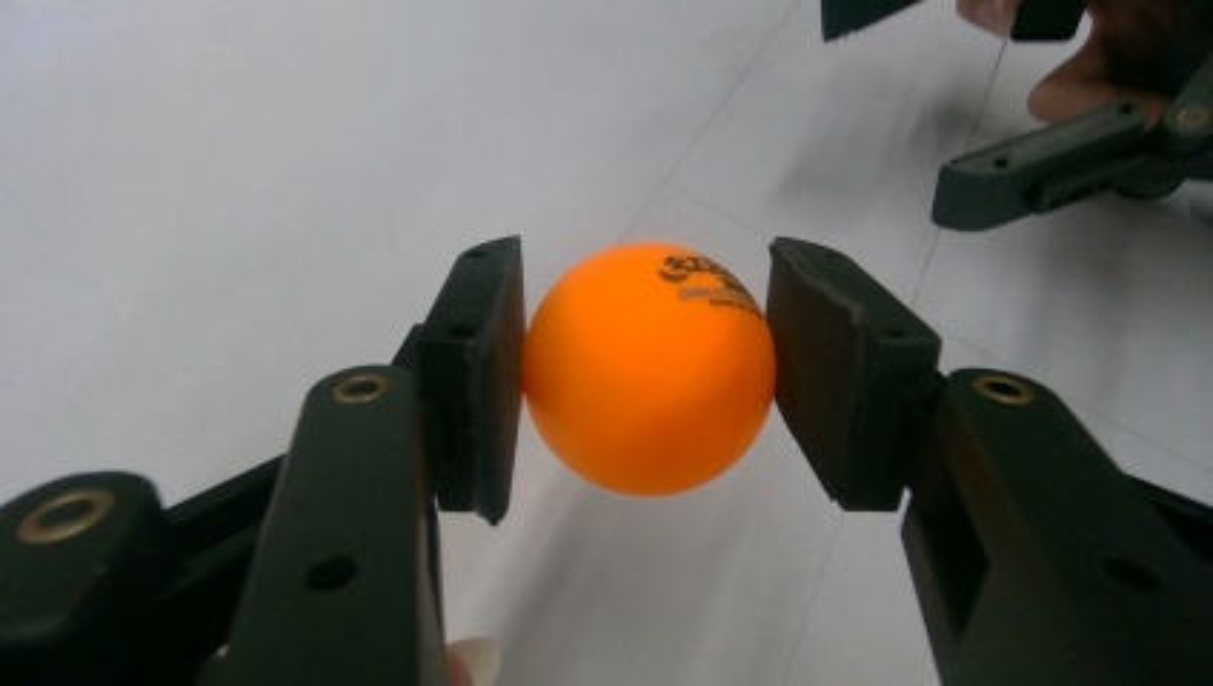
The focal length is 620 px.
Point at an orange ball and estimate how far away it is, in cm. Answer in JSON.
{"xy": [645, 350], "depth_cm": 7.7}
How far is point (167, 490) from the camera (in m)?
0.141
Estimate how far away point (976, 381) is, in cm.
7.5
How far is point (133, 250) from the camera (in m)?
0.170
